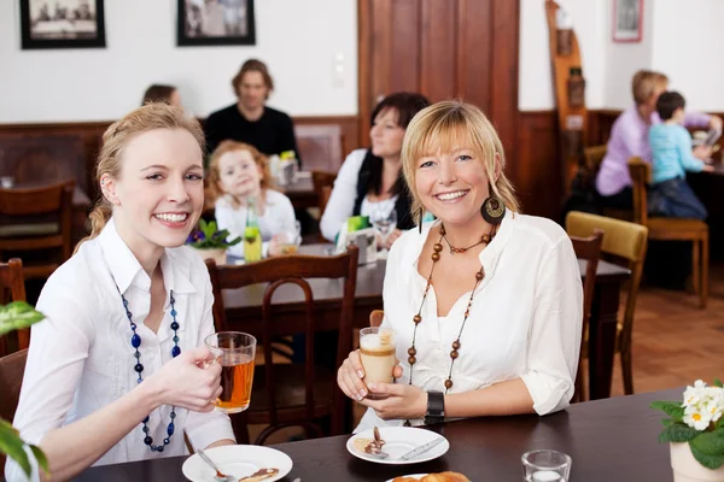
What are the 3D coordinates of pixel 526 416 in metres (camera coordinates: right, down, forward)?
(0.31, 0.33, 1.87)

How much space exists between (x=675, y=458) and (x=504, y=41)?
611 centimetres

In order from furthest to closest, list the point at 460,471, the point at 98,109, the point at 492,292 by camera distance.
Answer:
the point at 98,109 → the point at 492,292 → the point at 460,471

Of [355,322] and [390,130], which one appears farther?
[390,130]

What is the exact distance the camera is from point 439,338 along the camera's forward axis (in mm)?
2100

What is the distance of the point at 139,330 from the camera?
185 cm

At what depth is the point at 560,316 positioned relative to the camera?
201cm

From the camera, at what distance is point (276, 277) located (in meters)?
2.65

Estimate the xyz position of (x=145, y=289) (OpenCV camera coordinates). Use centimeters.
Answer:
(-41, 9, 186)

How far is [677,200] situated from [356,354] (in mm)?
4383

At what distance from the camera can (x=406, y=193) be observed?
152 inches

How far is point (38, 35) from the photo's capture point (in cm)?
630

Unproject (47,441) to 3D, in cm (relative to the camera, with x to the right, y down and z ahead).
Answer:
(-50, 32, 157)

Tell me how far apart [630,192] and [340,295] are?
3.73 metres

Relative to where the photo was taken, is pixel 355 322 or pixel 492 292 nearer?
pixel 492 292

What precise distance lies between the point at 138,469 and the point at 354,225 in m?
1.87

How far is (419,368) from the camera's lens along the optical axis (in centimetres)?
213

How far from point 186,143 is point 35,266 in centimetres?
292

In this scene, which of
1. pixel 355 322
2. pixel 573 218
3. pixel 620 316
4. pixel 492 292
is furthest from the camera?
pixel 620 316

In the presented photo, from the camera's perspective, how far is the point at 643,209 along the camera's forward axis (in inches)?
225

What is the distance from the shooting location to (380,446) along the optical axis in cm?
168

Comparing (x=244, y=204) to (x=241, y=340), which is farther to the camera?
(x=244, y=204)

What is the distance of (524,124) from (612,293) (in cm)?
423
